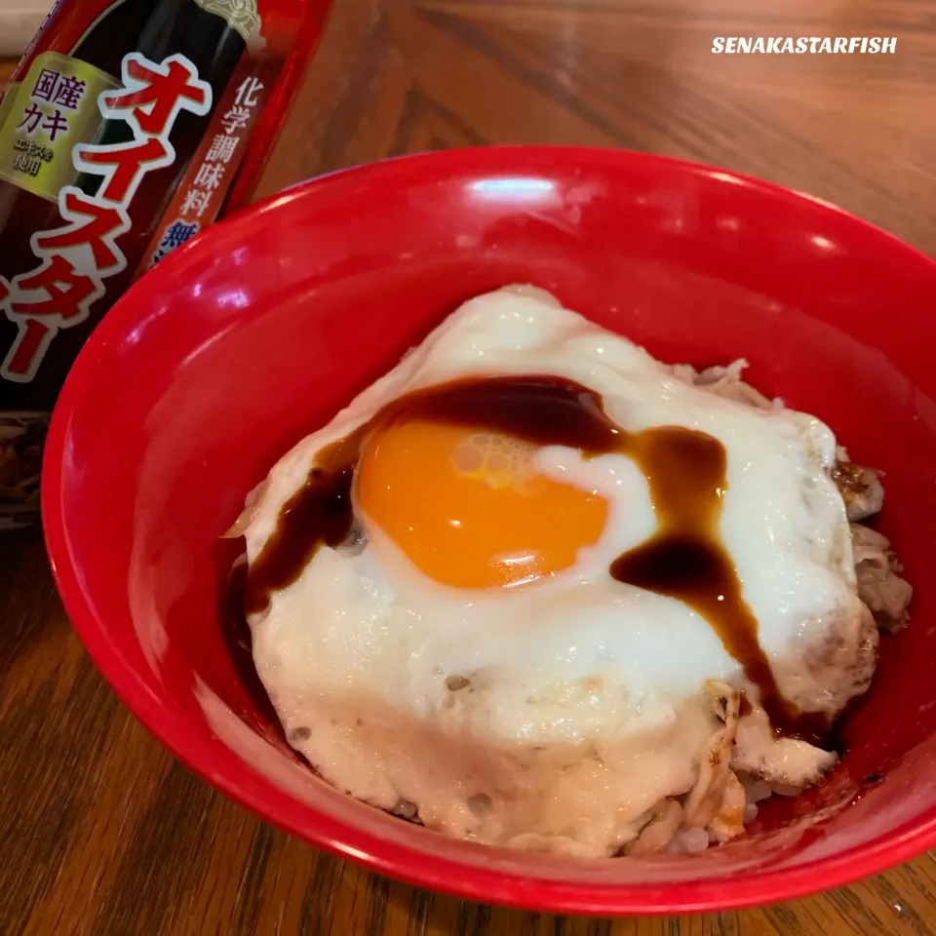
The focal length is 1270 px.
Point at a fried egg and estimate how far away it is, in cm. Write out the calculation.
Position in the image: (531, 601)
Edges: (263, 679), (838, 498)
Span in the image = √((838 − 263)² + (679 − 498)²) = 603 px
Real span ≈ 9.7 cm
Distance = focal length × real span / span in the image = 1270 × 9.7 / 603 = 20.4 cm
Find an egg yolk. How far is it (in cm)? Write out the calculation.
Position in the image: (472, 504)
Edges: (359, 467), (593, 543)
Span in the image = √((593 − 359)² + (543 − 467)²) = 246 px
Real span ≈ 4.0 cm
Distance = focal length × real span / span in the image = 1270 × 4.0 / 246 = 20.7 cm
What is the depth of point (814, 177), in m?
0.29
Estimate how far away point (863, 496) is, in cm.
22.4
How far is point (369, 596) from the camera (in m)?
0.21
